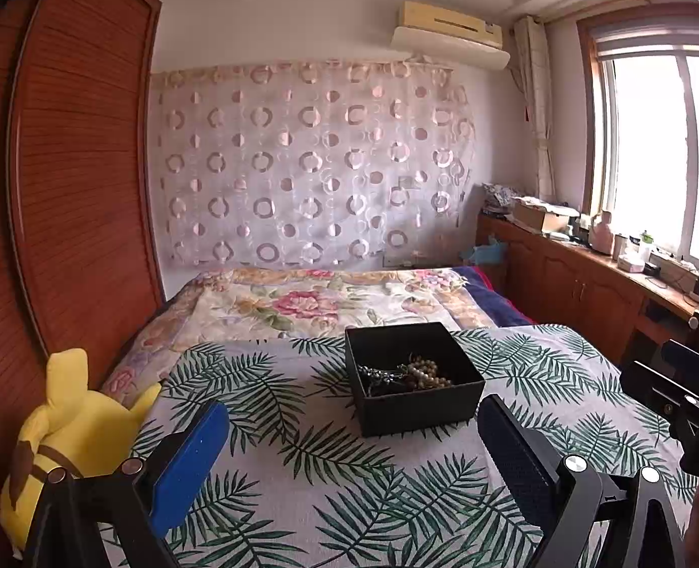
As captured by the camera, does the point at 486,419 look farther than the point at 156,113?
No

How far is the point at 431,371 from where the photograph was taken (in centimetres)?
34.5

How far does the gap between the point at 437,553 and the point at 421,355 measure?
256 mm

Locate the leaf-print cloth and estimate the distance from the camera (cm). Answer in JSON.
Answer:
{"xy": [303, 473], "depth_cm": 24.2}

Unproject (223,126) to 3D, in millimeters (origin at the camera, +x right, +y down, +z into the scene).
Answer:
(-851, -1092, 1805)

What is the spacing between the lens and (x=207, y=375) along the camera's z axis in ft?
1.22

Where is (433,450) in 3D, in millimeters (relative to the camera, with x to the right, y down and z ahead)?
(83, 162, 267)

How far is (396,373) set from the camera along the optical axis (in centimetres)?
35.5

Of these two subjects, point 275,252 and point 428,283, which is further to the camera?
point 275,252

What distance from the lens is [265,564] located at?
0.15 meters

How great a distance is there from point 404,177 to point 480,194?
639mm

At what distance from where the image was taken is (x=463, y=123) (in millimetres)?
1986

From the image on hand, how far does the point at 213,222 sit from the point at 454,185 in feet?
5.79

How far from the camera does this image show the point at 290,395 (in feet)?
1.13

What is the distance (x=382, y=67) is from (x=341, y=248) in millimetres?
1378

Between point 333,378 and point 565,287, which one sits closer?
point 333,378

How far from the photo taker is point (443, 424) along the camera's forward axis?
296 mm

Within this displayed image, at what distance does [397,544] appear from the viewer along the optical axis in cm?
17.5
